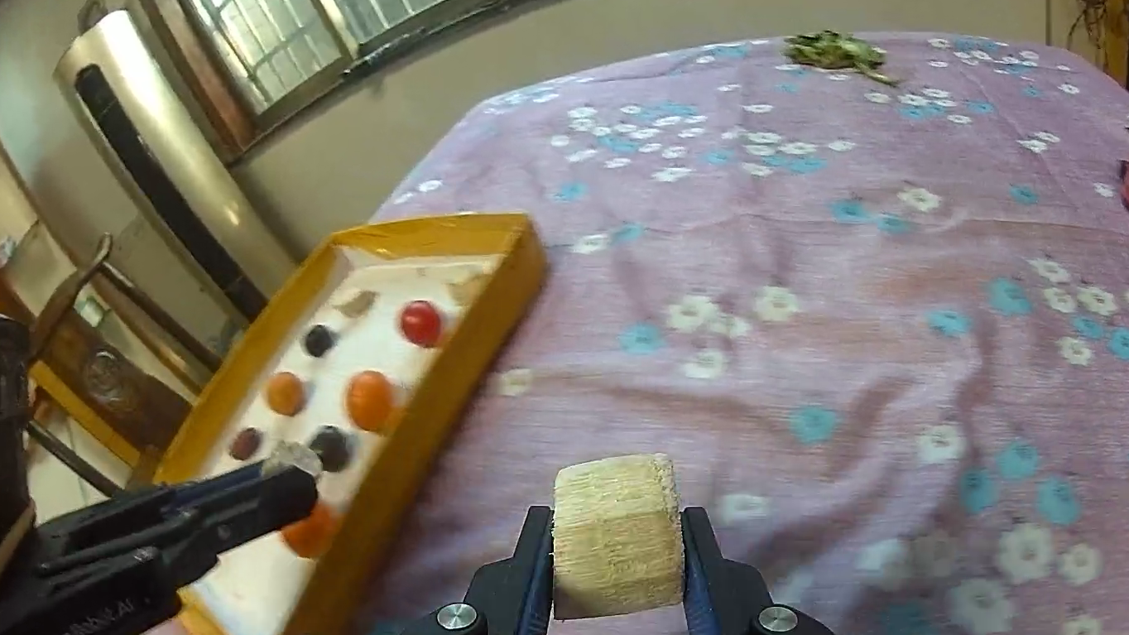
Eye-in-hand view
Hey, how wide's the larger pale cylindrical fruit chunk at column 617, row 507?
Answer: That'd be about 26 mm.
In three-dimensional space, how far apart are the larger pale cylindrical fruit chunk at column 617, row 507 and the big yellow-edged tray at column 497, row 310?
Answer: I get 208 mm.
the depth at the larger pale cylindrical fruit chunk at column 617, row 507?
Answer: Close to 101 mm.
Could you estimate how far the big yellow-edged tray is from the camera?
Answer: Around 285 mm.
